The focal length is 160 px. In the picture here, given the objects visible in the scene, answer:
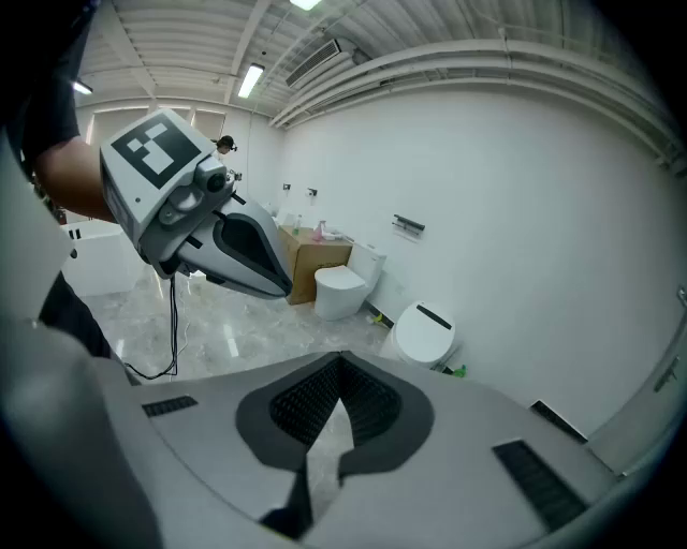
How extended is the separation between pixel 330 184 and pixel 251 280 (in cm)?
248.6

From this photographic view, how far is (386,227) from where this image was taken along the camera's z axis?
164.5cm

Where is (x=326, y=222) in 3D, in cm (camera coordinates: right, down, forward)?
(-21.7, -77.0, 235.7)

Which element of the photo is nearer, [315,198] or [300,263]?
[300,263]

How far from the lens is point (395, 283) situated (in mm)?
1634

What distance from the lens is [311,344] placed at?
125.9cm

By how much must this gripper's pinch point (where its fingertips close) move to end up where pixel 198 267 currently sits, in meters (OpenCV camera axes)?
(-0.109, -0.058, 0.000)

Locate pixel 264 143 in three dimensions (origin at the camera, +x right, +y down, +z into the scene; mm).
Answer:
(-1880, -3213, 3126)

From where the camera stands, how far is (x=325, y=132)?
2200 millimetres

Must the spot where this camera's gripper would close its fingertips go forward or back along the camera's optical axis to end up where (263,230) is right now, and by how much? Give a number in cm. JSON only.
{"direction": "forward", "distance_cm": 4.4}

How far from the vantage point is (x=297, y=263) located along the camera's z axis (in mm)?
1408

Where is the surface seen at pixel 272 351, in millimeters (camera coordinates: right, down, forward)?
(-516, 577, 1092)

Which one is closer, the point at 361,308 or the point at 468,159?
the point at 468,159

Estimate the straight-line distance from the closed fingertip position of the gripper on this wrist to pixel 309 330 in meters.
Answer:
1.388

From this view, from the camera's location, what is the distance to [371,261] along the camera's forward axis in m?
1.521

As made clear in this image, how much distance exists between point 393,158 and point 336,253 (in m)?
1.202

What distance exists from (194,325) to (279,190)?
3.574 meters

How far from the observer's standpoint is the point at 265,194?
3.736 m

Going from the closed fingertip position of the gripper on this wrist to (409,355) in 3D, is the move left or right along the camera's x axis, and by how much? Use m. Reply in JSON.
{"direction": "right", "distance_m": 0.397}

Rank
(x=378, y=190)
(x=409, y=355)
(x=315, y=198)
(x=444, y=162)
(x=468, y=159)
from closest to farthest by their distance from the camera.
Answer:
1. (x=409, y=355)
2. (x=468, y=159)
3. (x=444, y=162)
4. (x=378, y=190)
5. (x=315, y=198)

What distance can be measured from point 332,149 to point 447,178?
180.7 centimetres

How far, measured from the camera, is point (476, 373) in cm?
105.3

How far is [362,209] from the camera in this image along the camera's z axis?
1857 mm

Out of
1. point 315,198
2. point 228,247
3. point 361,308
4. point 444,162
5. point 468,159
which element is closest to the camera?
point 228,247

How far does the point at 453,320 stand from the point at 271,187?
15.073 ft

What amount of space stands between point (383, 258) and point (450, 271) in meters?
0.604

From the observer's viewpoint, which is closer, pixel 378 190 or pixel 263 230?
pixel 263 230
